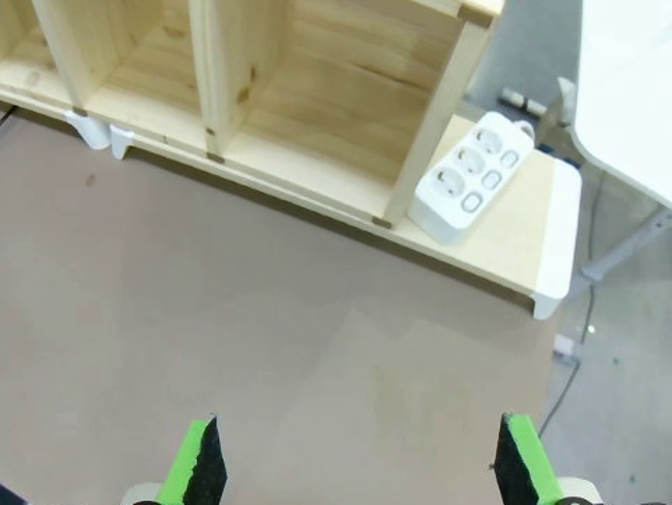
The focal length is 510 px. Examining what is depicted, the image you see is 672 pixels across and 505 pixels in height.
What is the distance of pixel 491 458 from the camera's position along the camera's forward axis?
490mm

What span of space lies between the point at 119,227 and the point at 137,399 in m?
0.20

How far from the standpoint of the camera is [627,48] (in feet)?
2.88

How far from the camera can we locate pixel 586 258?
169.0cm

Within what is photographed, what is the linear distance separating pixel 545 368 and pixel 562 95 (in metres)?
1.56

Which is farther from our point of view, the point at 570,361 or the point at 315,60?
the point at 570,361

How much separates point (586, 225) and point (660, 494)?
3.366ft

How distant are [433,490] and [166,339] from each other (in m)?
0.32

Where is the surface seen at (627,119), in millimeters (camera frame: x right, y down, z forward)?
(511, -243, 771)

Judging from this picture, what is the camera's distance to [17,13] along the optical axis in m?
0.54

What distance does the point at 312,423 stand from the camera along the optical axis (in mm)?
485

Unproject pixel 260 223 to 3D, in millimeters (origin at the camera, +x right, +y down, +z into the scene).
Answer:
(-86, -34, 572)

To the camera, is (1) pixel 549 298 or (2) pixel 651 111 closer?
(1) pixel 549 298

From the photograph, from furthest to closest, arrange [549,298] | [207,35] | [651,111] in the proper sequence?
[651,111]
[549,298]
[207,35]

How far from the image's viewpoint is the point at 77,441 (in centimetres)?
44.2

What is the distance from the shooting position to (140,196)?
1.859 ft

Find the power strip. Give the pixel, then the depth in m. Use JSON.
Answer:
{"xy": [471, 174], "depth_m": 0.533}

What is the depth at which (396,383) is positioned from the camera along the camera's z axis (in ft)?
1.68
